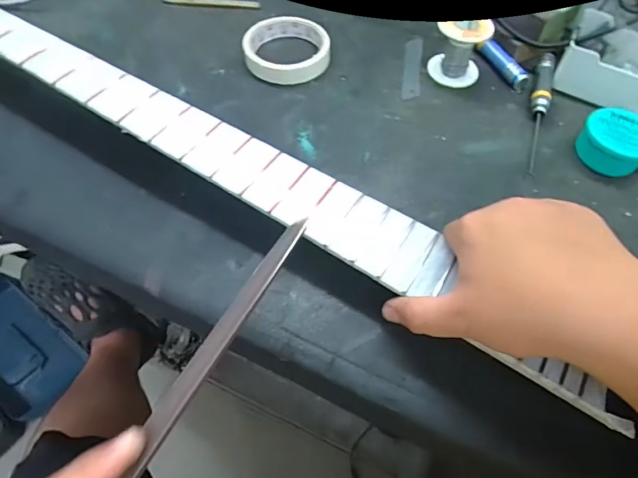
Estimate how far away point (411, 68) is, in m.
0.47
